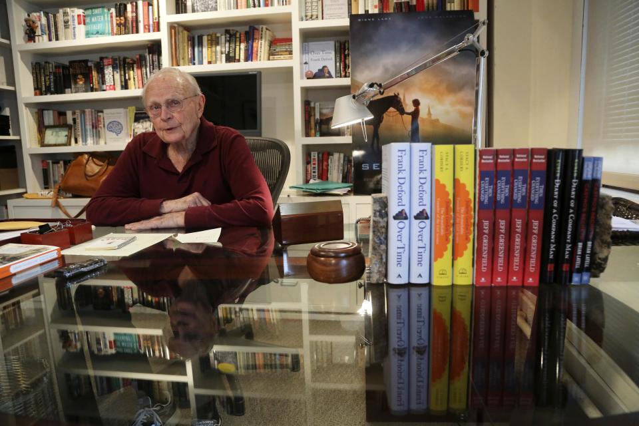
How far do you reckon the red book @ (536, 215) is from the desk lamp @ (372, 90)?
Estimated: 60.3 cm.
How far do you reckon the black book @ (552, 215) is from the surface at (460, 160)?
Estimated: 18.3 cm.
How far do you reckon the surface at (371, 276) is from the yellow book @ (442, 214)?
Estimated: 16.8 cm.
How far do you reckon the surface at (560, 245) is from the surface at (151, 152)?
Estimated: 142.0 cm.
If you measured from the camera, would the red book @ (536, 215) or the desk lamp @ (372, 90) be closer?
the red book
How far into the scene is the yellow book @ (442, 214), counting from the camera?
About 95.9 cm.
